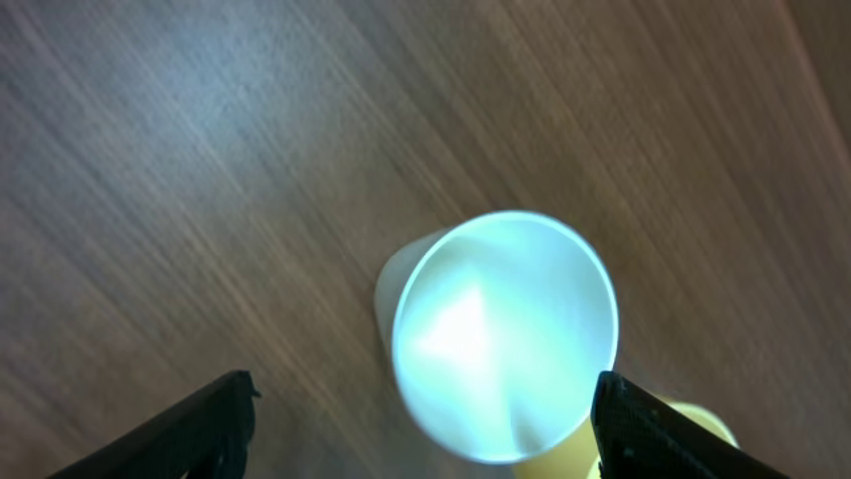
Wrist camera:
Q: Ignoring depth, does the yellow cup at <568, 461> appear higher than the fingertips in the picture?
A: No.
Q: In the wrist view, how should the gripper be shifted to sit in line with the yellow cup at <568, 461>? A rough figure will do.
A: Right 5 cm / down 7 cm.
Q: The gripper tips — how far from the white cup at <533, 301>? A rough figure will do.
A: 8 cm.
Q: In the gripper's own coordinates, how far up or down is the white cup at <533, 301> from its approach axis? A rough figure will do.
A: Down 2 cm.
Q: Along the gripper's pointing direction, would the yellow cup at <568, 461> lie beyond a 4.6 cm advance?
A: No.
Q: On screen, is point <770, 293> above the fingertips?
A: Yes.
